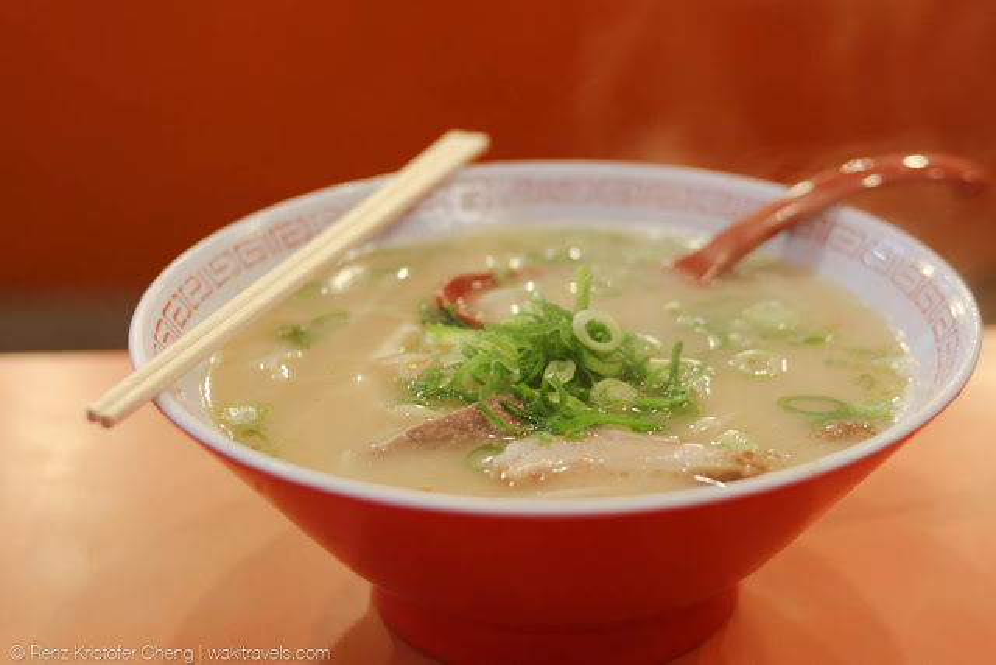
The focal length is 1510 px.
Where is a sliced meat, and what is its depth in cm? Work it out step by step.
Pixel: (620, 457)
Edges: (492, 460), (763, 460)
Size in the image = 763 - 492 = 271 px
Actual size: about 6.1 cm
Depth = focal length * actual size / size in the image = 1510 * 6.1 / 271 = 34.0 cm
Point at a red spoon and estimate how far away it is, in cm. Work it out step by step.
Pixel: (768, 218)
Edges: (441, 307), (973, 162)
Size in the image = sqrt((973 - 441)^2 + (307 - 162)^2) = 551 px
Actual size: about 16.6 cm
Depth = focal length * actual size / size in the image = 1510 * 16.6 / 551 = 45.5 cm
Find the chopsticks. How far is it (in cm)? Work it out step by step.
Pixel: (290, 273)
Edges: (91, 419), (480, 133)
Size in the image = sqrt((480 - 91)^2 + (419 - 133)^2) = 483 px
Actual size: about 13.0 cm
Depth = focal length * actual size / size in the image = 1510 * 13.0 / 483 = 40.6 cm
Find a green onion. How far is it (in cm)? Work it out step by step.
Pixel: (556, 371)
Edges: (422, 349), (696, 377)
Size in the image = sqrt((696 - 422)^2 + (377 - 349)^2) = 275 px
Actual size: about 6.8 cm
Depth = focal length * actual size / size in the image = 1510 * 6.8 / 275 = 37.3 cm
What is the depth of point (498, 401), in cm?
36.3
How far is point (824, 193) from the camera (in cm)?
45.4
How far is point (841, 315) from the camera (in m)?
0.43
